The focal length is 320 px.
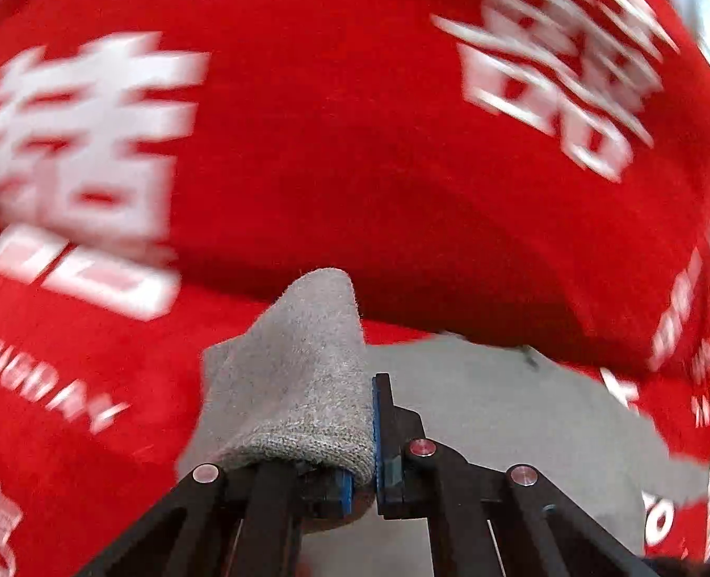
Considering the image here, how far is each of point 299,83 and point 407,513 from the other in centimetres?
26.4

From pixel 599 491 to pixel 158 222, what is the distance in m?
0.53

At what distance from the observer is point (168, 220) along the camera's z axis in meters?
0.26

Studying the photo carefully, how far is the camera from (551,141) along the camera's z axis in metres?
0.23

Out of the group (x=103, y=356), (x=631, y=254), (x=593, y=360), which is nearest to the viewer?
(x=103, y=356)

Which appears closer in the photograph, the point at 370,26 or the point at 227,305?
the point at 370,26

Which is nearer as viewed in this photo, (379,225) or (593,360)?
(379,225)

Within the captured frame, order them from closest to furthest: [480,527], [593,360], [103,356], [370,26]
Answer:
[480,527], [370,26], [103,356], [593,360]

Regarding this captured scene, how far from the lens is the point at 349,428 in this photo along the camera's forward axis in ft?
0.26

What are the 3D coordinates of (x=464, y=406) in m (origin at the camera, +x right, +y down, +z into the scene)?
(0.103, 0.110, 0.278)

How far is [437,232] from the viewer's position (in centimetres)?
26.1

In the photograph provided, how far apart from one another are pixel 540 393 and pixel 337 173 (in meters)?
0.32

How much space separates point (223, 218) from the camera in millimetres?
259

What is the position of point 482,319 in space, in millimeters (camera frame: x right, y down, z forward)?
(134, 33, 323)

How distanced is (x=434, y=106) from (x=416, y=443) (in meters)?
0.23

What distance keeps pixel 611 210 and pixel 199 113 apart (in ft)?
1.30

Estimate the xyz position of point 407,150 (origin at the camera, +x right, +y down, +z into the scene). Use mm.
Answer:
(40, -107, 233)

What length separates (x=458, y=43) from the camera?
0.645 feet

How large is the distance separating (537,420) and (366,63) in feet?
1.21

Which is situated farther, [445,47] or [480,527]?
[445,47]

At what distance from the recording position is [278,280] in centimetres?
29.7

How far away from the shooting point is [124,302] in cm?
28.2

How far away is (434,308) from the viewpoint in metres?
0.32
